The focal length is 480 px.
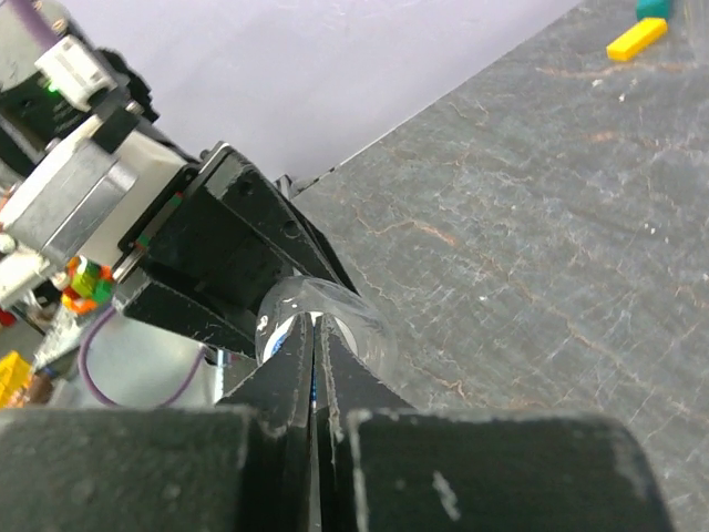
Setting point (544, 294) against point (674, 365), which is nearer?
point (674, 365)

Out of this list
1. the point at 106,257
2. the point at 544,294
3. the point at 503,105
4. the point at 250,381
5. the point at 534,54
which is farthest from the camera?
the point at 534,54

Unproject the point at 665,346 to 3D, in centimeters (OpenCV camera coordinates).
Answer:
(19.3, 5.0, 31.0)

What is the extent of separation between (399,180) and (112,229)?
44.3 cm

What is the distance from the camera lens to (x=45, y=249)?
0.152 m

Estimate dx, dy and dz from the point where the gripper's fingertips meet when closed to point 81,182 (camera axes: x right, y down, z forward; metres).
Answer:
(-0.078, -0.045, 0.003)

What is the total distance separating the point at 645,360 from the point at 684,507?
8.6 centimetres

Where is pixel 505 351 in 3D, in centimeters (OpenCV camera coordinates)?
(11.2, 6.4, 36.5)

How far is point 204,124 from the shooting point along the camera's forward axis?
0.718m

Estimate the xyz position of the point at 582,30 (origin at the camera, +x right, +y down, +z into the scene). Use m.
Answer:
(0.278, -0.289, 0.605)

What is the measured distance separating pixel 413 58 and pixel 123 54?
1.373 ft

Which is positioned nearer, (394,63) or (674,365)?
(674,365)

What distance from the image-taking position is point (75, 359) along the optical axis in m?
0.735

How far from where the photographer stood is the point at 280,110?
28.81 inches

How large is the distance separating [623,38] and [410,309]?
37.5cm

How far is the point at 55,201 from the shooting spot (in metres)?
0.150

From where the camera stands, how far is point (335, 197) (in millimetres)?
661

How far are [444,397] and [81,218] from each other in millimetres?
289

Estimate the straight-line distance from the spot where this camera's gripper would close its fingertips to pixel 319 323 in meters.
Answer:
0.016

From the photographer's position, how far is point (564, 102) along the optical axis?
0.527 m

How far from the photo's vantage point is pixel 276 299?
0.724ft

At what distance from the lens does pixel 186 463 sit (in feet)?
0.103

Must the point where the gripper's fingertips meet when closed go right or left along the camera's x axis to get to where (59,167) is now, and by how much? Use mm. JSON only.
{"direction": "left", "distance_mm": 83}

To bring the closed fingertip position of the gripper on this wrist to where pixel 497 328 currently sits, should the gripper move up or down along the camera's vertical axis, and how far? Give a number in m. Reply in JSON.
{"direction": "down", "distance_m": 0.032}

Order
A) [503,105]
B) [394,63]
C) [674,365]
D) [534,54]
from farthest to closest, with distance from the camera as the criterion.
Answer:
[394,63] > [534,54] > [503,105] > [674,365]

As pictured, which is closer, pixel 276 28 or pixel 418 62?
pixel 276 28

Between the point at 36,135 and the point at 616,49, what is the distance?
1.808 ft
